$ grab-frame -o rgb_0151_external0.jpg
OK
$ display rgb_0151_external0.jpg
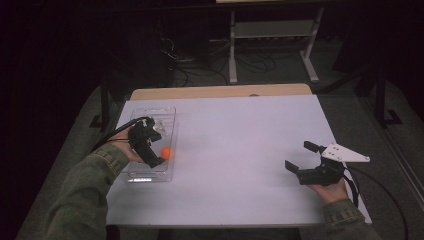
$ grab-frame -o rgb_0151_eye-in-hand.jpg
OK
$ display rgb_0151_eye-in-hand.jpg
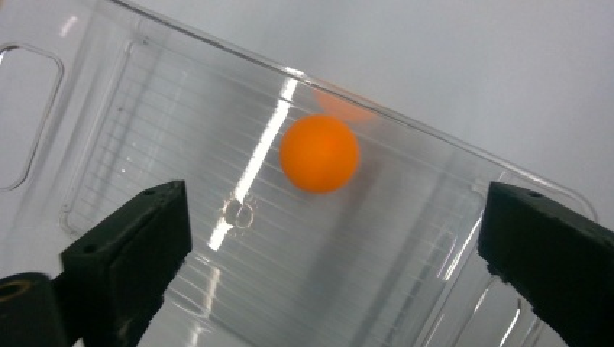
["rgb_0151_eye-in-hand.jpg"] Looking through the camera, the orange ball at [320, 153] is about 6 inches away.
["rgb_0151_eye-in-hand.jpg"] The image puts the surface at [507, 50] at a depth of 7 inches.
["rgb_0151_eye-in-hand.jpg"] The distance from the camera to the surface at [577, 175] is 6 inches.
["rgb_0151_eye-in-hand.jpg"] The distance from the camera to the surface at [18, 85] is 10 inches.
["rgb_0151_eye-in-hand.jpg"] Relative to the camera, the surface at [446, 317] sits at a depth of 7 inches.
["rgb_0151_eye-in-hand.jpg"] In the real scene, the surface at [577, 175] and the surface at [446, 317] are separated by 4 inches, point to point.
